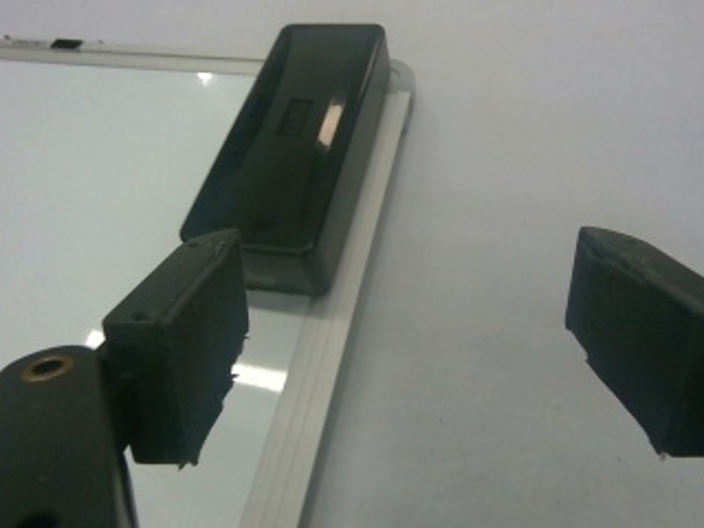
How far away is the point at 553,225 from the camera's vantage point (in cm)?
18.8

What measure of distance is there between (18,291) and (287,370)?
0.12 metres

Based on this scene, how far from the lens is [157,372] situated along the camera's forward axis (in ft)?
0.23

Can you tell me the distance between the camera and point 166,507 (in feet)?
0.48

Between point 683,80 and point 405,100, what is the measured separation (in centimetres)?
13.8

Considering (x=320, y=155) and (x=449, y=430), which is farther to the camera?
(x=320, y=155)

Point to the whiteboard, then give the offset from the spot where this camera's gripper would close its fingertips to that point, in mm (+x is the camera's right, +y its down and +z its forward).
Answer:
[40, 188], offset (-159, -42, 116)

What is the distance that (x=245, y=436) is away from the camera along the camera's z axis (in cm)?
15.5

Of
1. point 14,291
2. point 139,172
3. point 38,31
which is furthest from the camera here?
point 38,31

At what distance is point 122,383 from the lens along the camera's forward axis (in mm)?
70

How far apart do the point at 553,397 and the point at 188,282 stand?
124 mm

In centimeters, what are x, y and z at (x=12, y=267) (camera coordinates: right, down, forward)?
(-14.1, 0.1, 20.4)

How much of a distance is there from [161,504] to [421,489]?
79mm

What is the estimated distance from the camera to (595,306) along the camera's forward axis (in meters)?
0.09

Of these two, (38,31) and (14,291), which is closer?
(14,291)

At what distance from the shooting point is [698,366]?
6.7 cm

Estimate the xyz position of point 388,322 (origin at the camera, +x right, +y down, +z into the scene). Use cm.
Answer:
(1.3, 2.1, 17.4)

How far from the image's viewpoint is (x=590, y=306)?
8.8cm
